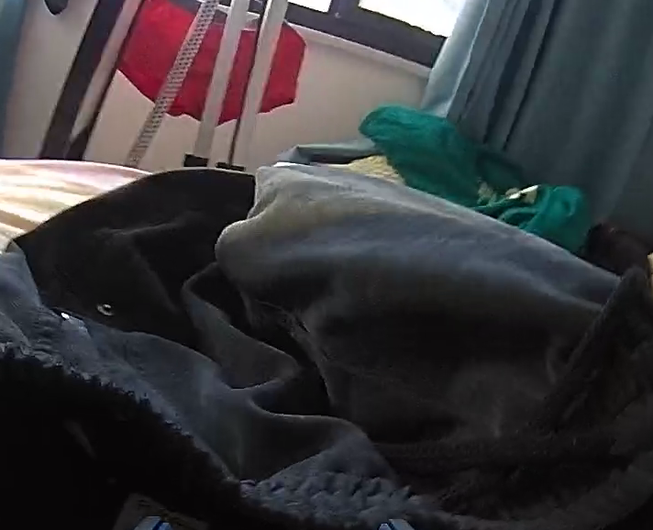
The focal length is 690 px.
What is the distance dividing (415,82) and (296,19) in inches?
14.29

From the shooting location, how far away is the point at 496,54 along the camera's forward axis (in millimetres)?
1720

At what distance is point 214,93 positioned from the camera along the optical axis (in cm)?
133.8

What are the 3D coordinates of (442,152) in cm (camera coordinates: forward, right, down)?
(163.2, 27.7, -27.2)

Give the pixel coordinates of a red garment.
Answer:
(276, 70)

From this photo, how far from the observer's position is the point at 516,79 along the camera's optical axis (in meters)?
1.757

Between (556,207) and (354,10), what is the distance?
803mm

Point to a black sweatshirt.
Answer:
(361, 355)

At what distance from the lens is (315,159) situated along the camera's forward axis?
1623 millimetres

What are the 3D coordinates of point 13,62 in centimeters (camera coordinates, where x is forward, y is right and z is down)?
(162.4, -79.8, -55.3)

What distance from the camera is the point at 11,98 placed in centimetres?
167.7

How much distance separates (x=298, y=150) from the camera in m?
1.592

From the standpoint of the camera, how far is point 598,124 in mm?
1835

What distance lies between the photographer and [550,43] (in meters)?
1.727
